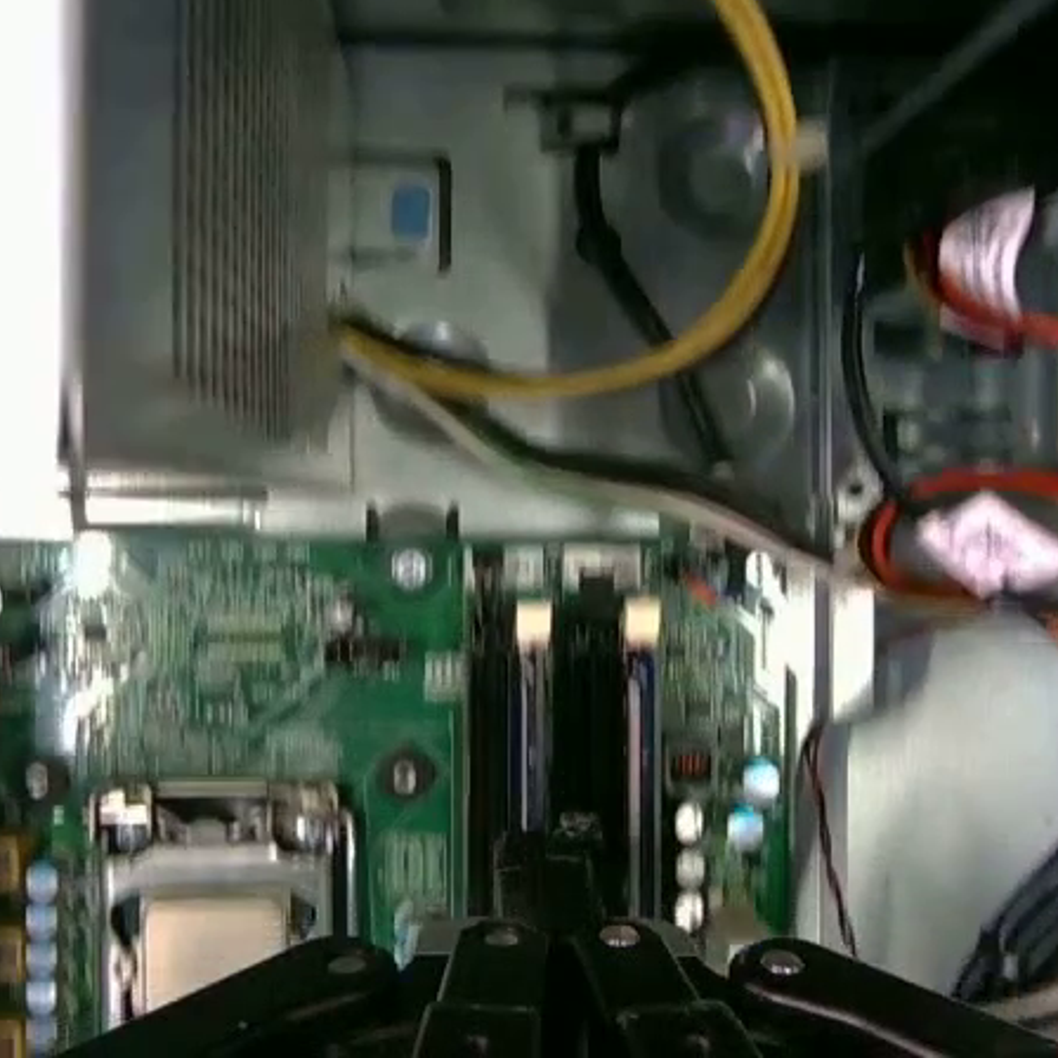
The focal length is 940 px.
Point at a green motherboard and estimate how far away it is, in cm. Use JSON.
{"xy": [12, 752], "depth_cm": 19.1}
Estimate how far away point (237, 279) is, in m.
0.09
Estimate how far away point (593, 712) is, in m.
0.19
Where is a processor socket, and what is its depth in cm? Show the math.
Pixel: (230, 870)
Endpoints: (105, 905), (356, 895)
Size in pixels = sqrt((356 - 105)^2 + (905 - 895)^2) = 251 px
Physical size: about 5.0 cm
Depth = focal length * physical size / size in pixels = 940 * 5.0 / 251 = 18.7 cm
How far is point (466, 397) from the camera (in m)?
0.19
